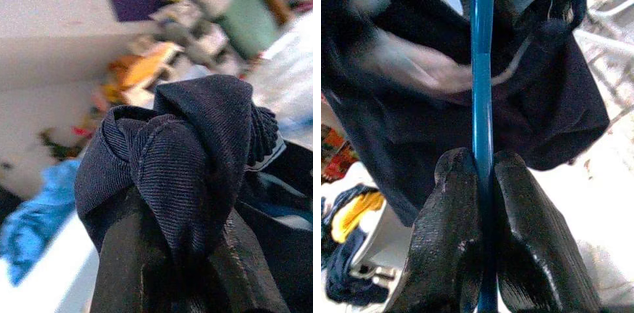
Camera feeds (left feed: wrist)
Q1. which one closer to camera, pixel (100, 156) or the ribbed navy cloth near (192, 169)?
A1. ribbed navy cloth near (192, 169)

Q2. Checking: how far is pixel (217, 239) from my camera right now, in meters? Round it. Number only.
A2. 0.06

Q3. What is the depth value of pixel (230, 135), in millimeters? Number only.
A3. 69

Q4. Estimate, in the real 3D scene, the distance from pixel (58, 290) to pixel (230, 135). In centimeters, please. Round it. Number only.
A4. 44

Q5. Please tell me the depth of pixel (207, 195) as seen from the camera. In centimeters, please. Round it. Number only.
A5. 6

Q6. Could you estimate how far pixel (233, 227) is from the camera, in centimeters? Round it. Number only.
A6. 6

